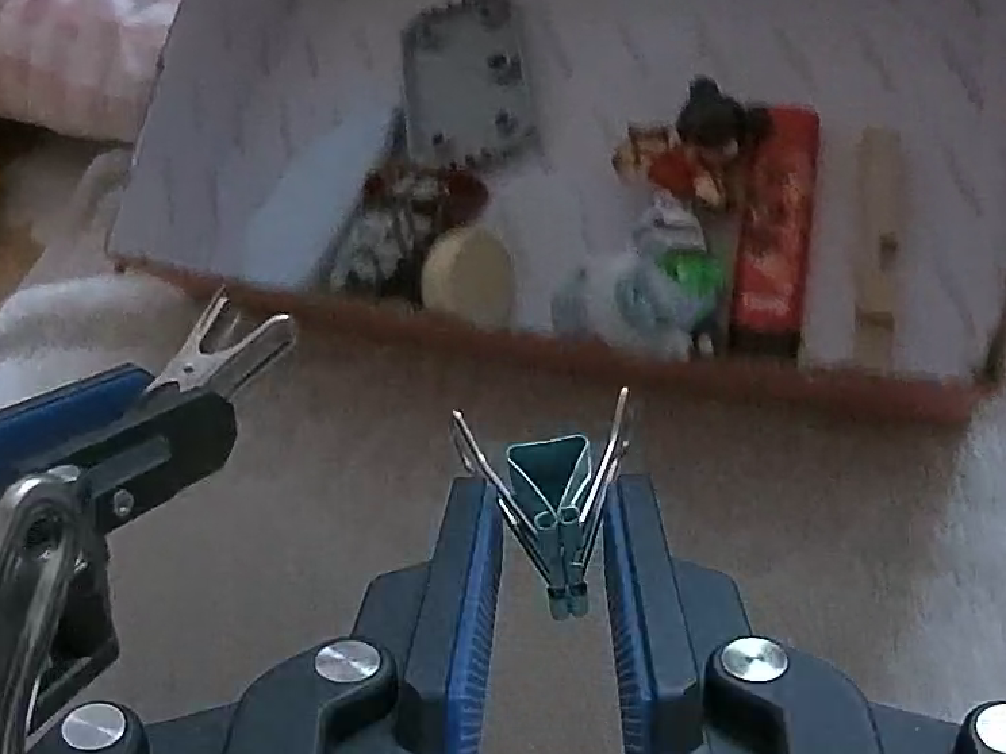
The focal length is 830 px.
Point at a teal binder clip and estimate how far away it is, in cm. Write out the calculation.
Pixel: (552, 488)
Edges: (544, 439), (569, 616)
Apparent size = √((569 - 544)² + (616 - 439)²) = 179 px
Actual size ≈ 2.7 cm
Depth = focal length × actual size / apparent size = 830 × 2.7 / 179 = 12.5 cm
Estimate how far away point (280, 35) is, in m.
0.324
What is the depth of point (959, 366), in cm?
20.6
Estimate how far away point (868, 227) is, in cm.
21.8
